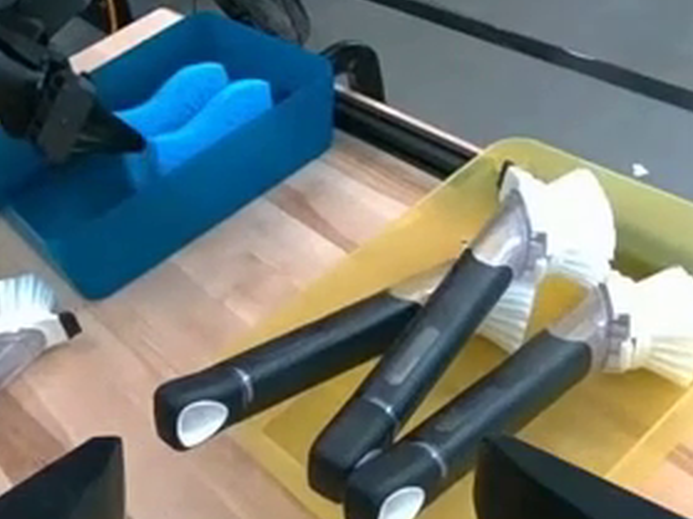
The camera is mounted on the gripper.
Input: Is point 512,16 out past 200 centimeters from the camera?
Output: yes
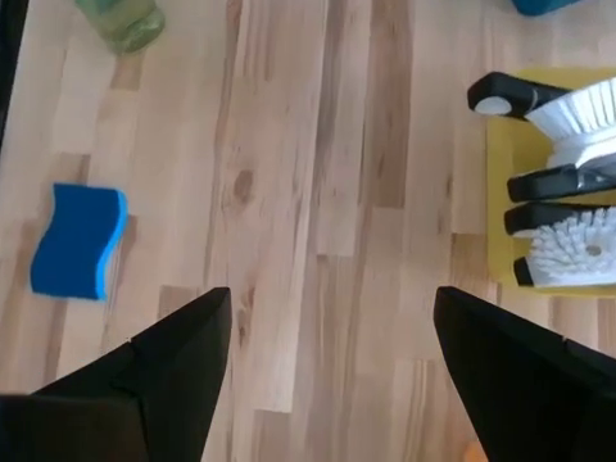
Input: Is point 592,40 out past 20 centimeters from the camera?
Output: yes
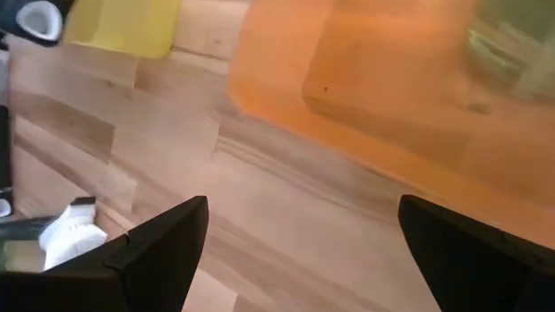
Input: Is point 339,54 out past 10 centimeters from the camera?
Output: yes
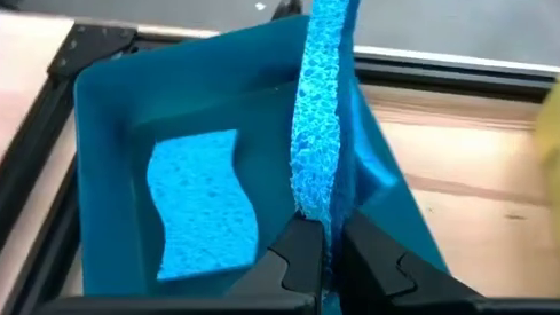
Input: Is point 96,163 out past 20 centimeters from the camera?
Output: yes
